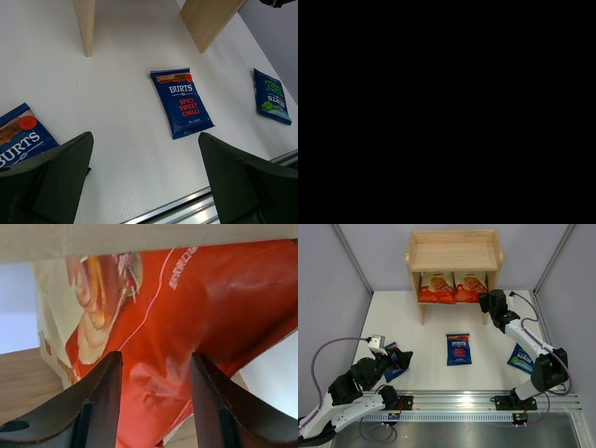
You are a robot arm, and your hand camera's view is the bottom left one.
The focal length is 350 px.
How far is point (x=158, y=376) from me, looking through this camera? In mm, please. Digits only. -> 171
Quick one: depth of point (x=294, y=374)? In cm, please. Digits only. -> 43.2
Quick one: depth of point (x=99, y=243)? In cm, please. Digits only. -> 9.0
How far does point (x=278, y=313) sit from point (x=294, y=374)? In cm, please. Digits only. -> 34.7
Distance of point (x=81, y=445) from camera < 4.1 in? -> yes
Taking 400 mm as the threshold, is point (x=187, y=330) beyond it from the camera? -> no
